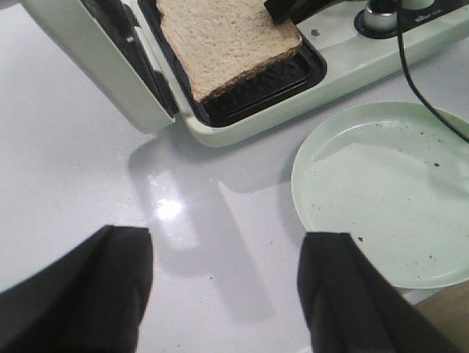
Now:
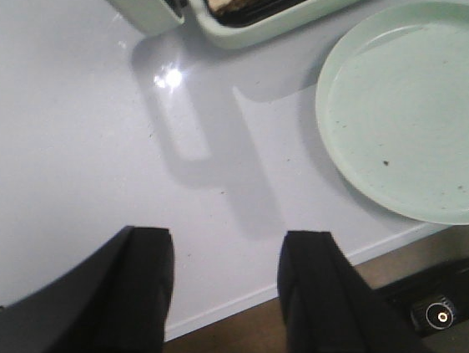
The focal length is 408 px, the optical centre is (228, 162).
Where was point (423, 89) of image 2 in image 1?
[385, 173]
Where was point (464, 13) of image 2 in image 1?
[409, 110]
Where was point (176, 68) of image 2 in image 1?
[168, 168]
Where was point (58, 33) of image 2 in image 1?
[65, 146]
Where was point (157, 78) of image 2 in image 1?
[151, 177]
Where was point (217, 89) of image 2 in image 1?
[204, 183]
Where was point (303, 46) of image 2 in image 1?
[278, 144]
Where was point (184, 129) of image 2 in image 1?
[175, 220]
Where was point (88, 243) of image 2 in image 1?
hidden
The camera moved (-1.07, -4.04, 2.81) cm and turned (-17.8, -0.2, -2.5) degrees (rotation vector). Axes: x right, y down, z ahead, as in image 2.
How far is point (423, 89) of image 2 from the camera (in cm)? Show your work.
Same point in image 1: (385, 173)
Lens distortion: small
Without the rotation = (385, 173) rotated by (17.8, 0.2, 2.5) degrees = (395, 50)
Shift in y = 50 - 89 = -39 px
Pixels from centre = 50 - 162 = -112 px
Depth = (focal length · move down - pixels from centre · move ahead) / shift = (408 · (-4.04) - (-112) · 2.81) / (-39) = (-1648.32 - (-314.72)) / (-39) = -1333.6 / (-39) = 34.2 cm
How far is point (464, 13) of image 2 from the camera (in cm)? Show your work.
Same point in image 1: (409, 110)
Lens distortion: small
Without the rotation = (409, 110) rotated by (17.8, 0.2, 2.5) degrees = (433, -20)
Shift in y = -20 - 13 = -33 px
Pixels from centre = -20 - 162 = -182 px
Depth = (focal length · move down - pixels from centre · move ahead) / shift = (408 · (-4.04) - (-182) · 2.81) / (-33) = (-1648.32 - (-511.42)) / (-33) = -1136.9 / (-33) = 34.5 cm
